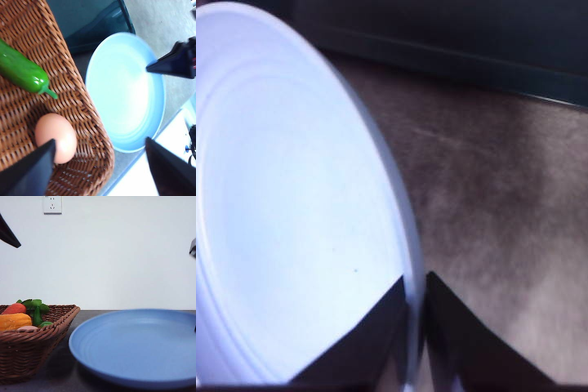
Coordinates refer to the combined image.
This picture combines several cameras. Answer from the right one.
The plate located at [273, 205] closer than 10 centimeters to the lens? No
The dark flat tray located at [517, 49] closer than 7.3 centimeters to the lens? No
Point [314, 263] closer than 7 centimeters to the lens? No
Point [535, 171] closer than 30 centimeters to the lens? Yes
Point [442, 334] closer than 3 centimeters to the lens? No
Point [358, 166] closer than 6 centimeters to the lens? No
